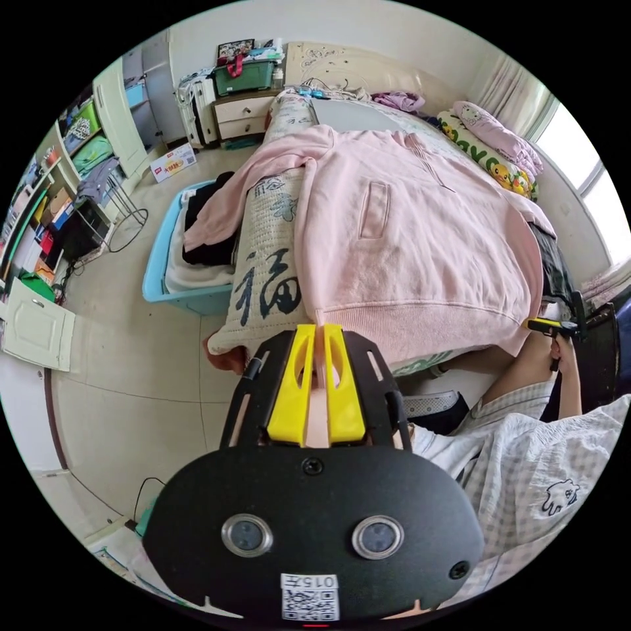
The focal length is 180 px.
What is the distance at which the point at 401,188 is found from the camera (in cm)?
32.7

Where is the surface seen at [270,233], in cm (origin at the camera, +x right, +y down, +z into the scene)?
(-8.2, -14.7, 28.0)

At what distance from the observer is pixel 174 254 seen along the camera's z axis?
1.793ft

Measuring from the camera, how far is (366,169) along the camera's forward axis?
35.1 cm

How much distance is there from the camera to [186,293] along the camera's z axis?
1.546ft

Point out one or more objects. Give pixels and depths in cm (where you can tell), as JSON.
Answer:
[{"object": "nightstand", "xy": [240, 112]}, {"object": "pink long sleeve", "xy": [401, 236], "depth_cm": 24.9}]

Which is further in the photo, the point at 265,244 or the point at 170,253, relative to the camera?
the point at 170,253

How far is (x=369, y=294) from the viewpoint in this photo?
23.0 centimetres

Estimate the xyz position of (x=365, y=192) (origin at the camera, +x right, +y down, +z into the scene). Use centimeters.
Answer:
(9.0, -25.6, 30.9)

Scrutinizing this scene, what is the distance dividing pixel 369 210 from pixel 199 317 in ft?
2.696

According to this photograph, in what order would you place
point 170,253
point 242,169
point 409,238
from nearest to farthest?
point 409,238
point 242,169
point 170,253

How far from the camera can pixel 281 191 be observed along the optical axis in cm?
31.7

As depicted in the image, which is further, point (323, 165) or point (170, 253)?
point (170, 253)

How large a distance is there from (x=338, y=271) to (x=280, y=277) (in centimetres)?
8.1

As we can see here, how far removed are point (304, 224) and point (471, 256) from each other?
35.5 centimetres

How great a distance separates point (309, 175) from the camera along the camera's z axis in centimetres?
31.7

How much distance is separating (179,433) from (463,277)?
112.1 centimetres

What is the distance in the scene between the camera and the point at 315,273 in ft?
0.772
